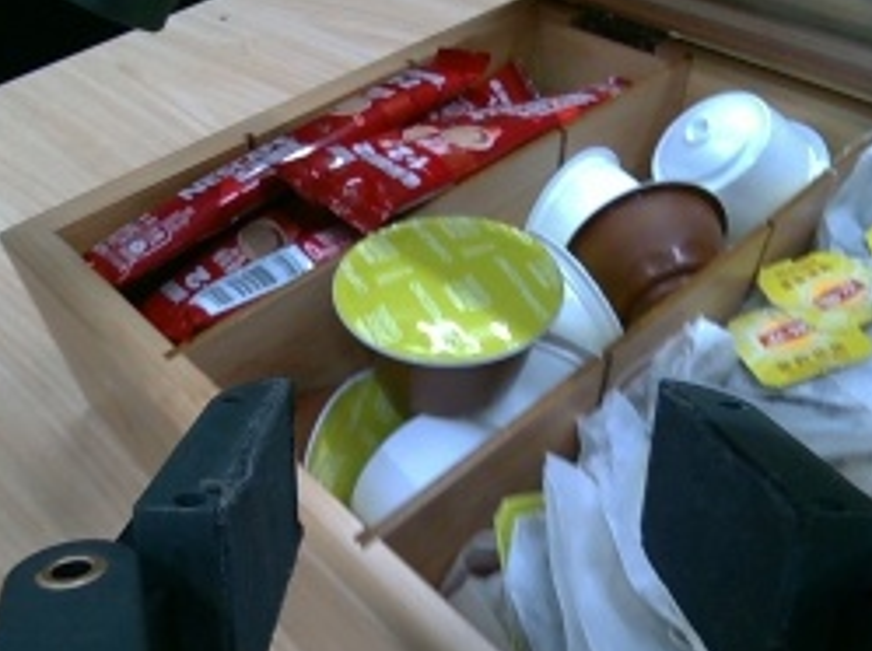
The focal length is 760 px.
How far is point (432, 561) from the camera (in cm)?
15.9
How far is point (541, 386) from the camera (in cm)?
18.2
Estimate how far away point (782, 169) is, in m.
0.224
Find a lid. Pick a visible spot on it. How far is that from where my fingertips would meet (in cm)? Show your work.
Where the fingertips would meet: pixel (472, 456), depth ≈ 11.2 cm
Lid: pixel (446, 288), depth ≈ 17.5 cm
Ahead = object depth - fingertip depth = 17.5 - 11.2 = 6.3 cm
Right of the fingertips ≈ -0.1 cm
Down from the fingertips ≈ -3.5 cm
Total distance = √(ahead² + right² + down²) = √(6.3² + (-0.1)² + (-3.5)²) = 7.2 cm
